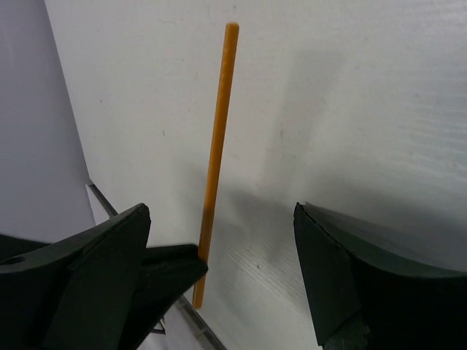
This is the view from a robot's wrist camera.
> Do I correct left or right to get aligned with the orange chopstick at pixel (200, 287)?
left
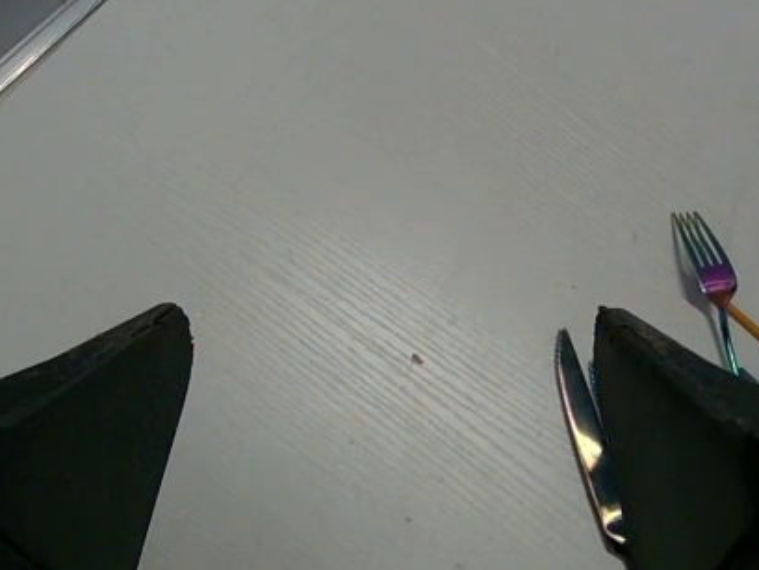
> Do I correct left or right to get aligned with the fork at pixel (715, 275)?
right
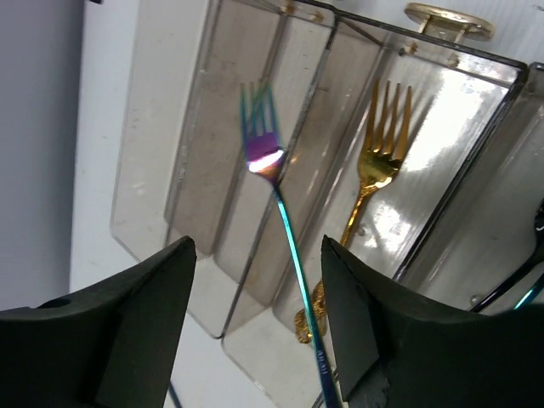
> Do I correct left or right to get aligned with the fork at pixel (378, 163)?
right
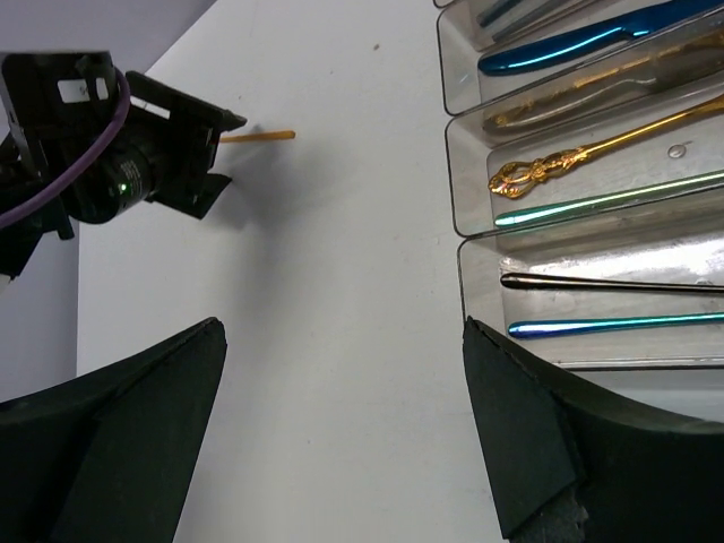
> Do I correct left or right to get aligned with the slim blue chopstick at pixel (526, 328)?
right
